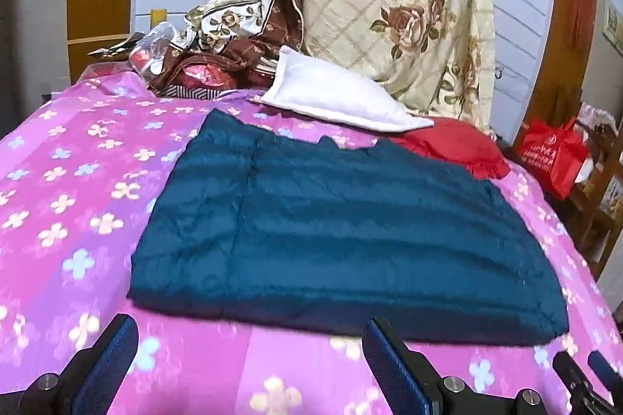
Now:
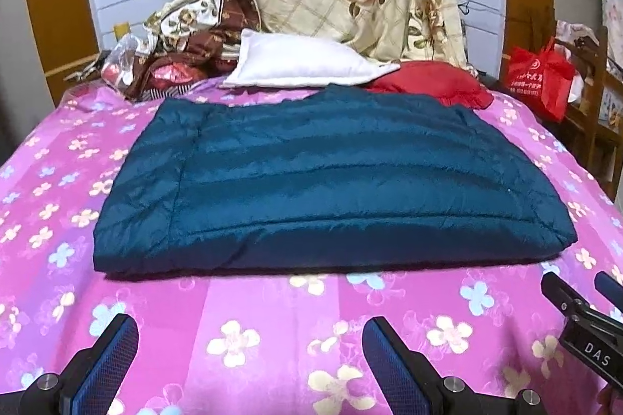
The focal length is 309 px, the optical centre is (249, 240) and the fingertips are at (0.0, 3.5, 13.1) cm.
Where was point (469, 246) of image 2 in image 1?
[485, 330]
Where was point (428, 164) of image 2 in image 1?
[472, 253]
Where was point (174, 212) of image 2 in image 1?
[232, 258]
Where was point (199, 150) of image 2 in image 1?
[257, 189]
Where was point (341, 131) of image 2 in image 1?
[401, 203]
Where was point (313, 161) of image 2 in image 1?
[378, 233]
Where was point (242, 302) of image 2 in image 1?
[284, 358]
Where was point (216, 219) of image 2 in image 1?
[279, 275]
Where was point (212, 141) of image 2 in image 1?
[271, 181]
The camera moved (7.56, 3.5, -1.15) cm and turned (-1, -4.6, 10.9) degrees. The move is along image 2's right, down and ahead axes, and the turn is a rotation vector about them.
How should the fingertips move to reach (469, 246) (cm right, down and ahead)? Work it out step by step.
Same point in image 1: (485, 330)
Lens distortion: too large to triangulate
Estimated depth ≈ 23.8 cm
Right of the camera ≈ 20.7 cm
Down from the camera ≈ 0.5 cm
From the fingertips = (right, down, depth) − fingertips = (20.7, 0.5, 23.8) − (0.0, 3.5, 13.1) = (20.7, -3.0, 10.7) cm
Would closing now pinch that exact spot? no
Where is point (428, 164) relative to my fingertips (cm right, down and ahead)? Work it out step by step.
Same point in image 1: (472, 253)
Lens distortion: too large to triangulate
Estimated depth ≈ 25.4 cm
Right of the camera ≈ 17.1 cm
Down from the camera ≈ -7.3 cm
From the fingertips = (right, down, depth) − fingertips = (17.1, -7.3, 25.4) − (0.0, 3.5, 13.1) = (17.1, -10.8, 12.3) cm
Would closing now pinch that exact spot? no
